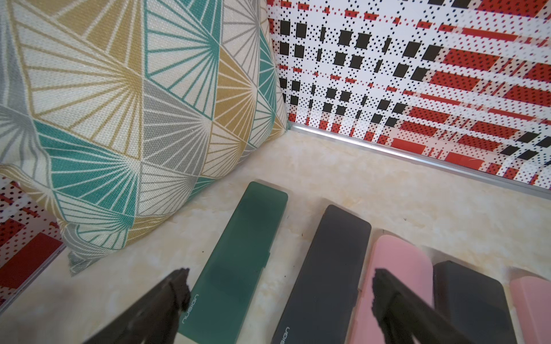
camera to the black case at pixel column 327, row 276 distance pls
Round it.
24 centimetres
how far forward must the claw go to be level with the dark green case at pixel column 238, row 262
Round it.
11 centimetres
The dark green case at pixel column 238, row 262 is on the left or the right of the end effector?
left
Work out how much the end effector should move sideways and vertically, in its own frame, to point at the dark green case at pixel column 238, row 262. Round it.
left: 5 centimetres; down: 12 centimetres
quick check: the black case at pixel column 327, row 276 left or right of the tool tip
right
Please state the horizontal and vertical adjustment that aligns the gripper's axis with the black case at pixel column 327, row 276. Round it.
right: 6 centimetres; down: 13 centimetres
